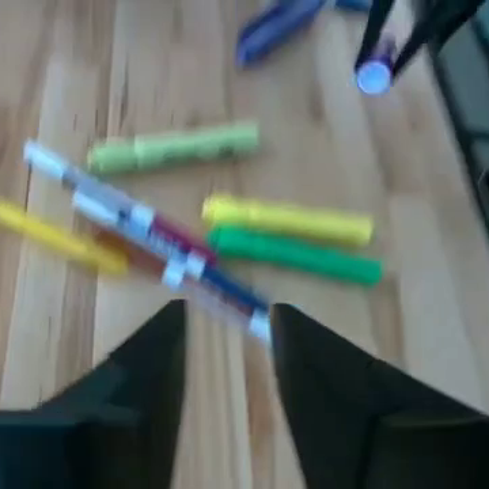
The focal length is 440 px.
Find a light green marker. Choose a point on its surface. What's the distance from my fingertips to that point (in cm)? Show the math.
Where the fingertips would meet: pixel (238, 325), depth ≈ 11.0 cm
Light green marker: pixel (141, 154), depth ≈ 28.5 cm
Ahead = object depth - fingertip depth = 28.5 - 11.0 = 17.5 cm
Right of the fingertips ≈ -4.6 cm
Down from the fingertips ≈ -8.0 cm
Total distance = sqrt(ahead^2 + right^2 + down^2) = sqrt(17.5^2 + (-4.6)^2 + (-8.0)^2) = 19.8 cm
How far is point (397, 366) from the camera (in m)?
0.29
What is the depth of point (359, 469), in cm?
6.4
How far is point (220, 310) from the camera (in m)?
0.27
